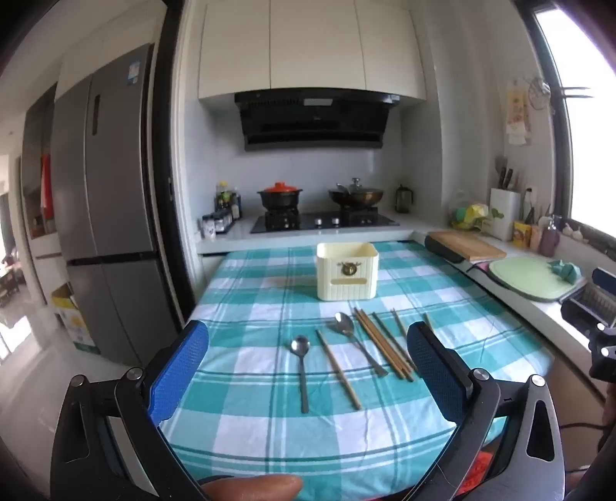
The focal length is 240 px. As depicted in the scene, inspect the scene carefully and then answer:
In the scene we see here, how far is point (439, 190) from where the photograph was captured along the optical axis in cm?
111.7

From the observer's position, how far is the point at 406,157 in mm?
1420

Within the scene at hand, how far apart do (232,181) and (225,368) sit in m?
1.31

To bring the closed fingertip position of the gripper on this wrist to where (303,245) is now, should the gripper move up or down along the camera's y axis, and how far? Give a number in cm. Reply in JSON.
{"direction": "up", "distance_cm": 7.6}

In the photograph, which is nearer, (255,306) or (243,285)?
(255,306)

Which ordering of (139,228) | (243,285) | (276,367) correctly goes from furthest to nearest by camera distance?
(139,228)
(243,285)
(276,367)

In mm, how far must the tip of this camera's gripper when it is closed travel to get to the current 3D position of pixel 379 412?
287

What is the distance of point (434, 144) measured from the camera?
1.08 m

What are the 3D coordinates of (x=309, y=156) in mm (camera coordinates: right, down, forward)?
(24, -640, 1457)

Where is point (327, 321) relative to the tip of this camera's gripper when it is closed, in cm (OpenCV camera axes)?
(5.1, 12.1, 41.7)

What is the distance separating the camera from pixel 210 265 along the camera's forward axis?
3.406 ft

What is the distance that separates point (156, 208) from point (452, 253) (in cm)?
119.4

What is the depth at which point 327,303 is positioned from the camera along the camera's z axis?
2.048 feet

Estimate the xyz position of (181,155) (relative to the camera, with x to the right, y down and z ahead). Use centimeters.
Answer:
(-51.2, -41.1, 82.1)

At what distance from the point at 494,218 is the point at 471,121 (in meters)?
0.55

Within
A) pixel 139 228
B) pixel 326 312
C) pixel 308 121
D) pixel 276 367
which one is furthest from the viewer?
pixel 308 121

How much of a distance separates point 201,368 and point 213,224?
78.0cm

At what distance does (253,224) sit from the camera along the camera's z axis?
1.28 metres

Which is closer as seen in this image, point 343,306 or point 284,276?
point 343,306

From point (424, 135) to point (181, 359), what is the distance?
151.3cm

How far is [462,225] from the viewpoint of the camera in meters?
1.01

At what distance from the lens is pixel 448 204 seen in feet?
3.65

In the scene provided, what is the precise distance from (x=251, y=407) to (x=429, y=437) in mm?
279

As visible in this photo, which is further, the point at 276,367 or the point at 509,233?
the point at 509,233

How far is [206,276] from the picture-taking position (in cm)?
105.6

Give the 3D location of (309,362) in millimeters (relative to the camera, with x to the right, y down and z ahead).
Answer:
(6, 203, 421)

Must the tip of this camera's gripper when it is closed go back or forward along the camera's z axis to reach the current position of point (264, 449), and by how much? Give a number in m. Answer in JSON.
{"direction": "forward", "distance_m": 0.113}
